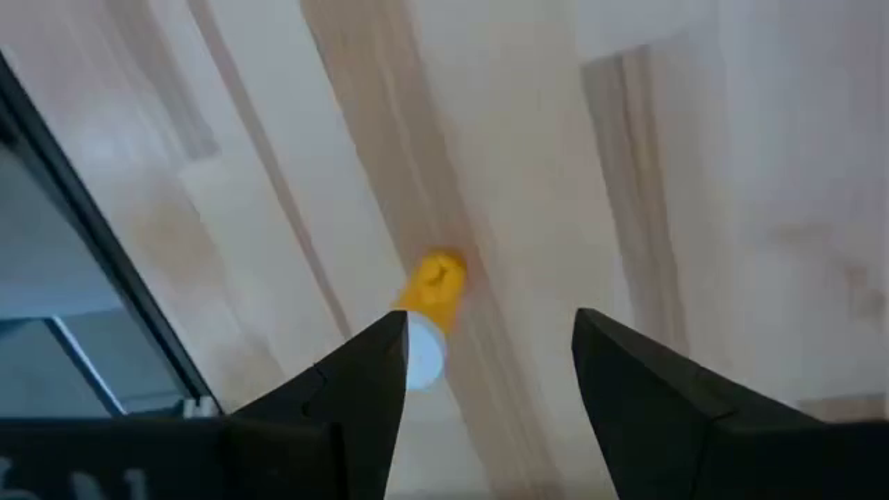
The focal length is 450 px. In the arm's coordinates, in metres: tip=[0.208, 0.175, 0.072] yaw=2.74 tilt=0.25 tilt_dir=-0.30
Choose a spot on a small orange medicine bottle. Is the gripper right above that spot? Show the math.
Small orange medicine bottle: pixel (432, 309)
Where the gripper would land: (527, 227)
Error right in the image ≈ -0.025 m
Error up in the image ≈ -0.015 m
Image right, in the arm's axes = (cos(yaw), sin(yaw)) = (cos(2.74), sin(2.74)) = (-0.920, 0.391)
Image up, in the arm's axes = (-sin(yaw), cos(yaw)) = (-0.391, -0.920)
Move = error right × image right + error up × image up = -0.025 × (-0.920, 0.391) + (-0.015) × (-0.391, -0.920) = (0.029, 0.004) m
Goal = tip + move = (0.208, 0.175) + (0.029, 0.004) = (0.237, 0.179) m
Length of the move = √(0.029² + 0.004²) = 0.029 m
Lined up (within 0.02 m)? 0.029 ≥ 0.02, so no
